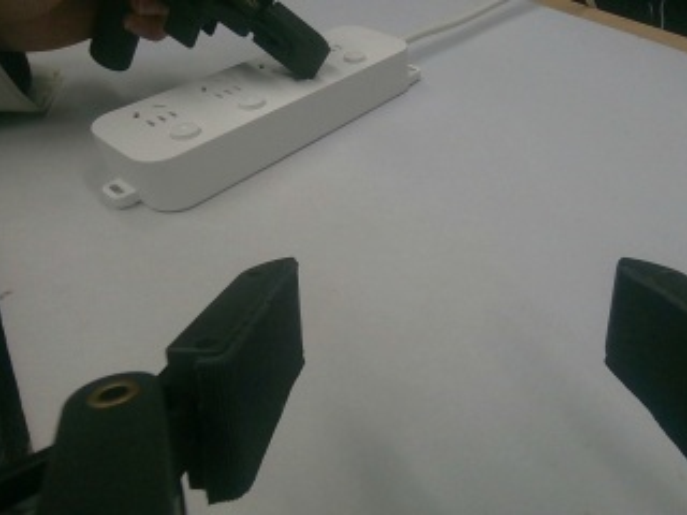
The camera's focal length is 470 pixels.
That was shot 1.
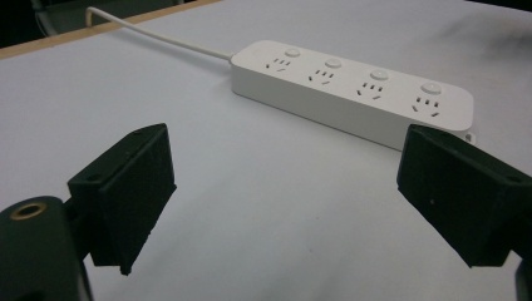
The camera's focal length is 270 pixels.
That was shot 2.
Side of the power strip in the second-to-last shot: left.
